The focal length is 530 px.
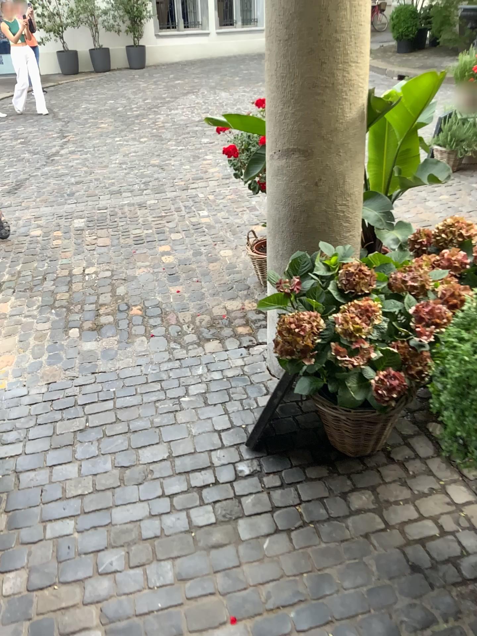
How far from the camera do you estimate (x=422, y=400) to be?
1945 millimetres

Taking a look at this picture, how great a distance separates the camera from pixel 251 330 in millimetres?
2877

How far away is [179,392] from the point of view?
7.89 feet

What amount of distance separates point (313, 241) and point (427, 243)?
1.53ft

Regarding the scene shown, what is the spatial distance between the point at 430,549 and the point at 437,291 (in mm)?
817

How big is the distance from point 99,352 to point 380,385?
1660mm

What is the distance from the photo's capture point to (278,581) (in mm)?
1562

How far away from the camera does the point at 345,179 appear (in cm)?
199

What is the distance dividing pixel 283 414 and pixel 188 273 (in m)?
1.59

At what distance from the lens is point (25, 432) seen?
2.21 meters

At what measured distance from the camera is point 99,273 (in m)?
3.62

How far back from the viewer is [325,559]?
63.7 inches

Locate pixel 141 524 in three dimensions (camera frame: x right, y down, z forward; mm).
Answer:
(-321, 713, 1765)

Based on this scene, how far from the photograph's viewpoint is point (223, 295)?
3.23 meters

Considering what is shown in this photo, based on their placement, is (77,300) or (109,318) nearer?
(109,318)

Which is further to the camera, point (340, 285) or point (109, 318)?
point (109, 318)

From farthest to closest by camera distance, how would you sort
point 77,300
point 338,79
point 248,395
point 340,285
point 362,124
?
point 77,300 > point 248,395 > point 362,124 > point 338,79 > point 340,285

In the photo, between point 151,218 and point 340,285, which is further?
point 151,218

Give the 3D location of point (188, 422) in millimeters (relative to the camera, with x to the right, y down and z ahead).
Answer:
(-204, 467, 2215)

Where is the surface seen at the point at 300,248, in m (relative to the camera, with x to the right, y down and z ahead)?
(0.25, -0.24, 2.06)

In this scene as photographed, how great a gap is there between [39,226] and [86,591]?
11.7ft

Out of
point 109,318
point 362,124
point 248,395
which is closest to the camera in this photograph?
point 362,124

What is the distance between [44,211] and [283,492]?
3.89 meters
